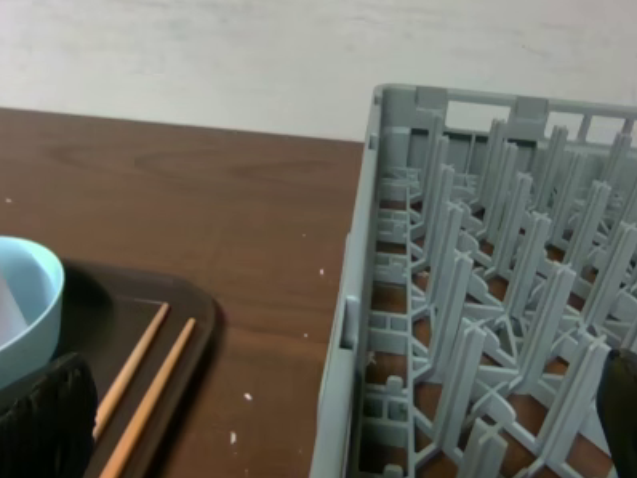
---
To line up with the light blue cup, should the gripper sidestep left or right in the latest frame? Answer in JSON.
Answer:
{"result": "left"}
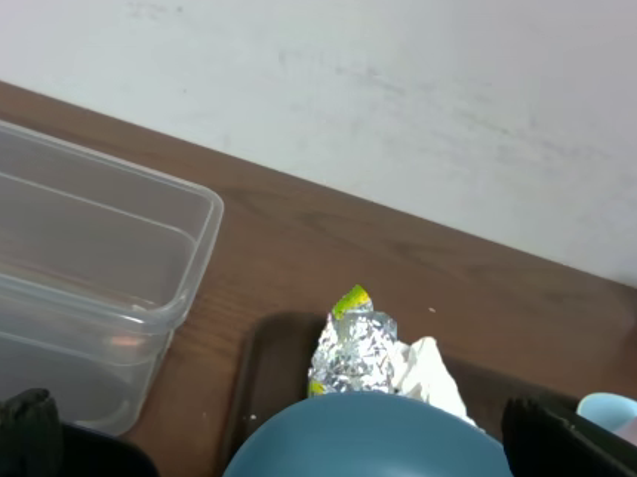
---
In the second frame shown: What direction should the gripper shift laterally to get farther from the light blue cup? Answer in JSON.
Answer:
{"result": "left"}
